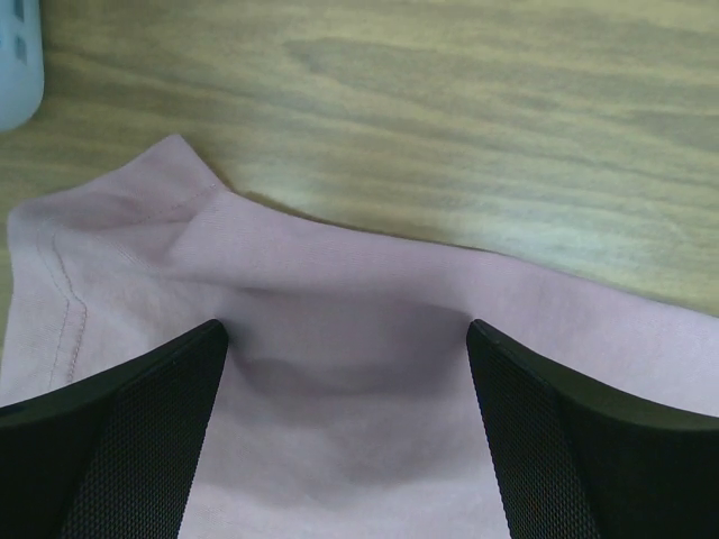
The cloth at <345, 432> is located 4.1 cm from the end effector's fingertips.
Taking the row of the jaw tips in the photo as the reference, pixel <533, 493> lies below it.
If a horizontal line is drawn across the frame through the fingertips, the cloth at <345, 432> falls below it.
